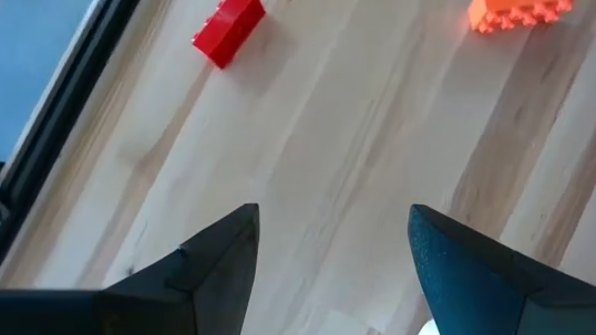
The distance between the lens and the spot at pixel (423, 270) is 3.8 in.
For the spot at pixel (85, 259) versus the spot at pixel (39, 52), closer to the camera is the spot at pixel (85, 259).
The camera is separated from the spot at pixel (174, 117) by 12.1 in.
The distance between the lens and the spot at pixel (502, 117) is 10.4 in.
